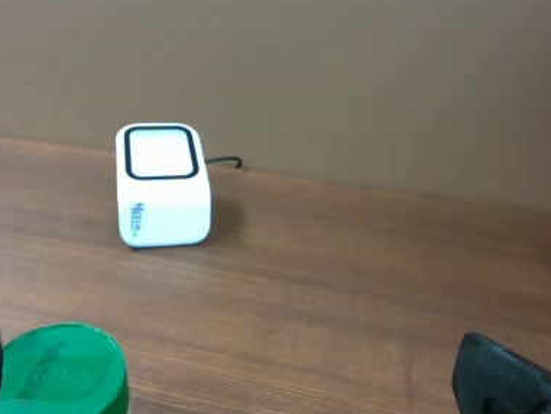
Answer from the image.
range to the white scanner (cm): 44.8
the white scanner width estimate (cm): 8.8
